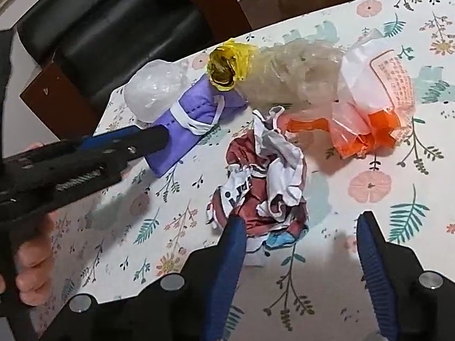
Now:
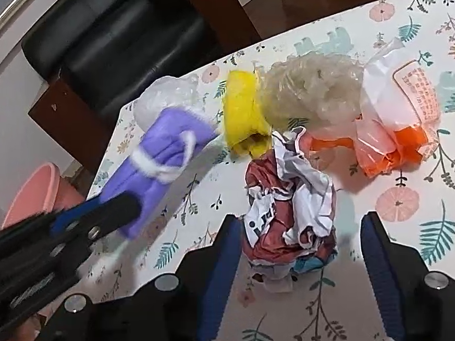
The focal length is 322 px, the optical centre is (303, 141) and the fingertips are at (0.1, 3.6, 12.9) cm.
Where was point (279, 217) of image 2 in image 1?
[255, 192]
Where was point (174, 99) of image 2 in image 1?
[164, 83]
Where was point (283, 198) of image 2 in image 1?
[260, 175]
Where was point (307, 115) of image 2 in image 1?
[290, 100]
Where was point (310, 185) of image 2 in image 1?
[284, 158]
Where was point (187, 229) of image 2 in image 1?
[168, 207]
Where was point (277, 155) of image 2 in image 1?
[256, 132]
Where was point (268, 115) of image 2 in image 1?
[252, 98]
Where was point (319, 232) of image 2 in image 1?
[288, 202]
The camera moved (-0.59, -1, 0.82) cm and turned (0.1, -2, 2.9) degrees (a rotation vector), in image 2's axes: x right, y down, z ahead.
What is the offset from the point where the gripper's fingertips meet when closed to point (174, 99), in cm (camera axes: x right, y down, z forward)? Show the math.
Same point in image 1: (164, 83)
Lens distortion: too large to triangulate
Estimated depth ≈ 26.8 cm
Right of the camera ≈ -11.5 cm
Down from the camera ≈ -3.7 cm
From the fingertips = (right, down, depth) − fingertips = (-11.5, -3.7, 26.8) − (0.1, 3.6, 12.9) = (-11.6, -7.3, 13.9) cm
Between the fingers? no
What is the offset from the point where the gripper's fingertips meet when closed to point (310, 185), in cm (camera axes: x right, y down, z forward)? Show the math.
Same point in image 1: (284, 158)
Lens distortion: small
Without the rotation = (284, 158) rotated by (-0.1, 2, -2.9) degrees = (296, 159)
Shift in y = 159 − 185 = -26 px
Pixels from centre = 159 − 141 = 18 px
Depth = (focal length × move down − pixels from centre × move ahead) / shift = (322 × (-1) − 18 × 0.82) / (-26) = (-322 − 14.76) / (-26) = -336.76 / (-26) = 13.0 cm
Right of the camera = (x − centre x) × depth / focal length = (310 − 303) × 13.0 / 322 = 0.3 cm
Down from the camera = (y − centre y) × depth / focal length = (185 − 141) × 13.0 / 322 = 1.8 cm
From the fingertips = (right, down, depth) − fingertips = (0.3, 1.8, 13.0) − (0.1, 3.6, 12.9) = (0.2, -1.8, 0.1) cm
Between the fingers? maybe
